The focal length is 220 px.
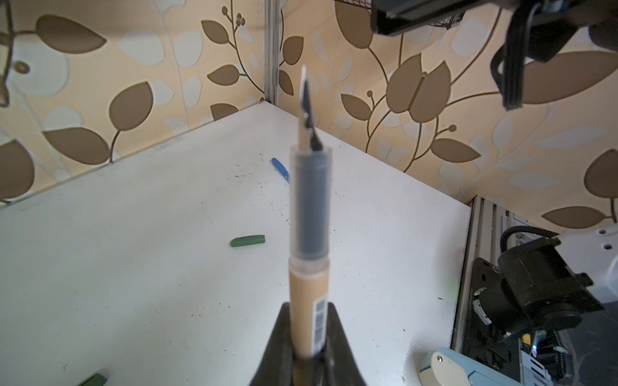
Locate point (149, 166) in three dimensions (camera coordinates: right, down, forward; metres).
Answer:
(-0.354, -0.054, 0.479)

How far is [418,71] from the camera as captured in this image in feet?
1.727

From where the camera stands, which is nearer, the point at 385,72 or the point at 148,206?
the point at 148,206

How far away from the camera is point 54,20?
343mm

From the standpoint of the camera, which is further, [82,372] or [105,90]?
[105,90]

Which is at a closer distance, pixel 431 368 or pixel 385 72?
pixel 431 368

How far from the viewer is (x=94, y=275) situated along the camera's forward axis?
318 millimetres

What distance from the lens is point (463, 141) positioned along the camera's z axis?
0.539 m

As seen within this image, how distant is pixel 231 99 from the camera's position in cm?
68.9

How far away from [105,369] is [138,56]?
514 millimetres

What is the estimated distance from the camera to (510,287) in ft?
0.990

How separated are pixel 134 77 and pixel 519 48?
61.5 centimetres

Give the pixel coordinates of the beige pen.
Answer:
(309, 233)

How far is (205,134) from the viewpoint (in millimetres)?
587

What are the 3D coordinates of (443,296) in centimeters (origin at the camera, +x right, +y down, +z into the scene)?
(23.4, 16.8, 37.3)

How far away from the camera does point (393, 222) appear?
46.9 cm

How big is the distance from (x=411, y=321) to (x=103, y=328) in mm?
432

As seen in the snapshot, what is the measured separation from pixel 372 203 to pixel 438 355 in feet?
0.926
